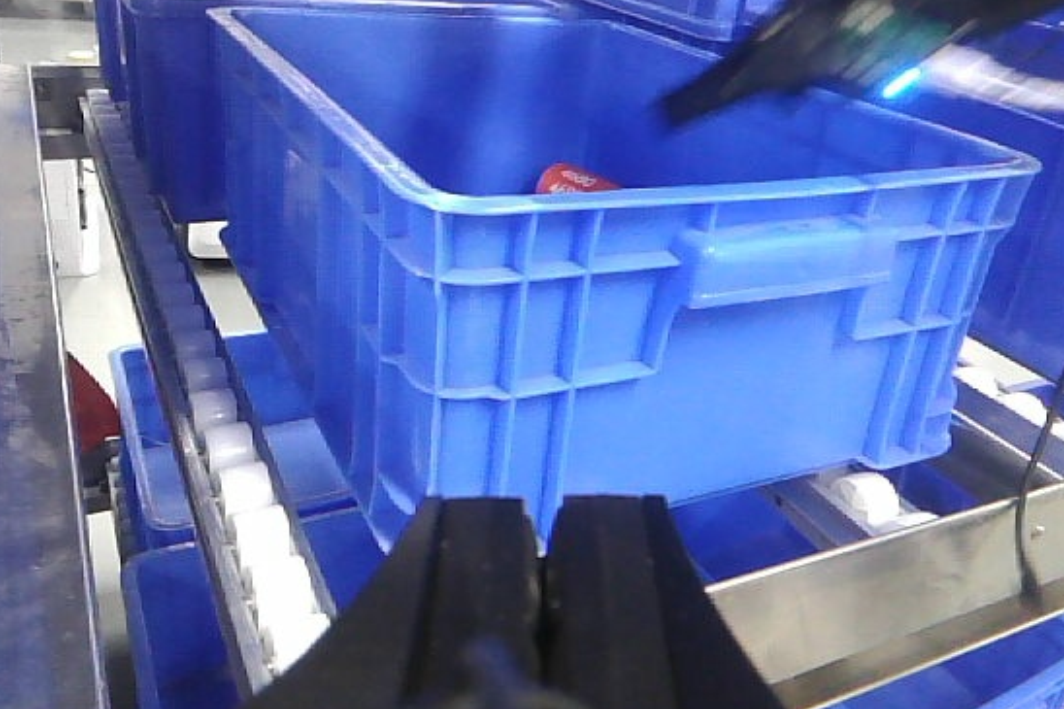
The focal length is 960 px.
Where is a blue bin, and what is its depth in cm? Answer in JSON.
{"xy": [657, 337], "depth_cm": 39.5}
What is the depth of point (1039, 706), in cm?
102.8
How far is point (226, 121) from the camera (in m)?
0.632
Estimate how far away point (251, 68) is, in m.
0.554
